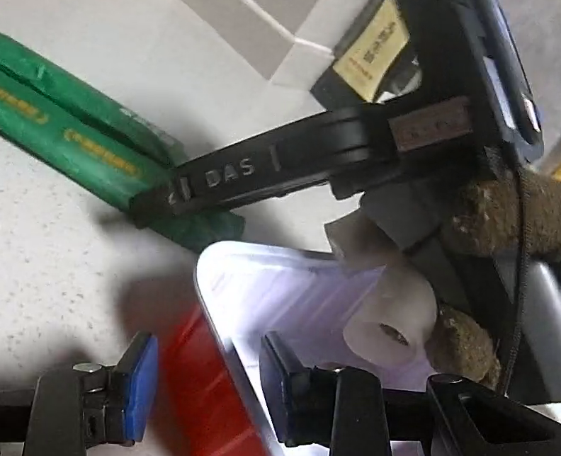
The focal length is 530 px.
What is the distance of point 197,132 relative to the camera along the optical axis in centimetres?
38.5

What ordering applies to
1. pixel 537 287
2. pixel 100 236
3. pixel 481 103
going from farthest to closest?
pixel 100 236, pixel 537 287, pixel 481 103

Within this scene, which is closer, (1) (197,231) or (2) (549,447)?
(2) (549,447)

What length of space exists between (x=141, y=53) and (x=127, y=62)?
37 mm

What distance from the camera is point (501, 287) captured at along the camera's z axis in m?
0.177

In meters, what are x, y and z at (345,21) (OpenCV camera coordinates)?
(0.083, -0.246, 0.600)

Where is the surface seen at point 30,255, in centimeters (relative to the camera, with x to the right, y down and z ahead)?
(-10.6, 1.2, 20.7)

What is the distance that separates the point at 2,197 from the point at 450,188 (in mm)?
192

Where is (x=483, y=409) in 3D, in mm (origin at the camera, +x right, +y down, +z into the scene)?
(38, 33, 87)

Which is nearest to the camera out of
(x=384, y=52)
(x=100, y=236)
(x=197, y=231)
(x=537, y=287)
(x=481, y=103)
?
(x=481, y=103)

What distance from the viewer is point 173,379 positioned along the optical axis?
20.2cm

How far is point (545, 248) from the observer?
16.9 cm

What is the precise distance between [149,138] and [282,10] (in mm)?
350

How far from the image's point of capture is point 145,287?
9.43 inches

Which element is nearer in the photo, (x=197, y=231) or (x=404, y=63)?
(x=197, y=231)

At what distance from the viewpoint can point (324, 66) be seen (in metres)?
0.630

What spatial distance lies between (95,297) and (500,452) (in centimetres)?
18.4

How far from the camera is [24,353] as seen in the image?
0.173 m

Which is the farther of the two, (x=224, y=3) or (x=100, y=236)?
(x=224, y=3)

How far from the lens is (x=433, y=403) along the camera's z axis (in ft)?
0.301

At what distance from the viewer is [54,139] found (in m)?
0.248

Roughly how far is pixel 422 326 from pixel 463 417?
109 millimetres

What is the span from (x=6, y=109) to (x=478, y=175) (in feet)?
0.730
